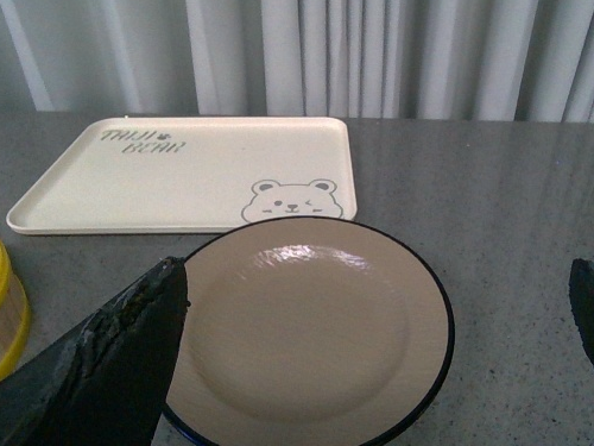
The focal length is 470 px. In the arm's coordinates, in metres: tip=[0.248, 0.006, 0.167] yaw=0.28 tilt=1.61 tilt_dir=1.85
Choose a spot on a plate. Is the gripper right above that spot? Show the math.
Plate: pixel (317, 339)
Where the gripper would land: below the image
Offset right in the image ~ -0.024 m
Offset up in the image ~ 0.182 m
Image right, in the arm's axes = (cos(yaw), sin(yaw)) = (cos(0.28), sin(0.28)) = (0.961, 0.276)
Image up, in the arm's axes = (-sin(yaw), cos(yaw)) = (-0.276, 0.961)
Move = offset right * image right + offset up * image up = -0.024 * (0.961, 0.276) + 0.182 * (-0.276, 0.961) = (-0.073, 0.168) m
Goal = tip + move = (0.248, 0.006) + (-0.073, 0.168) = (0.175, 0.174) m
Distance to move = sqrt((-0.073)**2 + 0.168**2) = 0.183 m
Lined up (within 0.02 m)? 0.183 >= 0.02, so no
